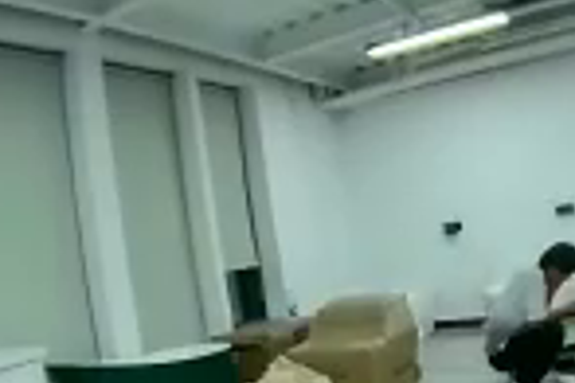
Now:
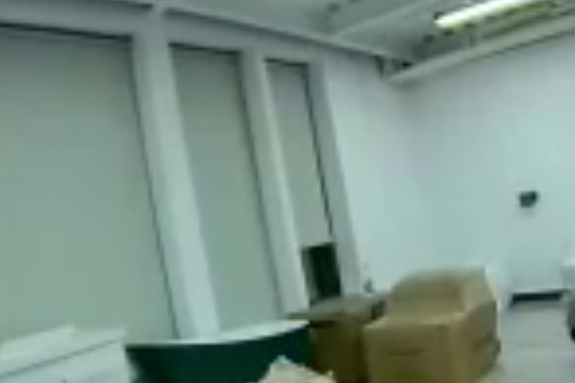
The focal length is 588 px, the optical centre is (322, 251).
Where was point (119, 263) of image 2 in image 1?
[41, 281]
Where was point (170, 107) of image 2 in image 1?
[100, 125]
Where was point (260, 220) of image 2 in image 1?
[185, 242]
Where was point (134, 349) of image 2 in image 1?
[54, 369]
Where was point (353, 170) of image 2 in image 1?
[281, 194]
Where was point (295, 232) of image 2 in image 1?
[221, 254]
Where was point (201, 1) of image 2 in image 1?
[136, 21]
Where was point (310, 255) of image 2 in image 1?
[236, 278]
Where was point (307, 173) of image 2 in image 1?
[234, 197]
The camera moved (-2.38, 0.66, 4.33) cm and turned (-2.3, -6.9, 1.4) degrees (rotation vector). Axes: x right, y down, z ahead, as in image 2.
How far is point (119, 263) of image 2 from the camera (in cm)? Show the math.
In image 1: (41, 281)
Lens distortion: too large to triangulate
Depth by eye ≈ 376.4 cm
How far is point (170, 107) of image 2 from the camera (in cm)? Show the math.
In image 1: (100, 125)
Lens distortion: too large to triangulate
Depth by eye ≈ 403.1 cm
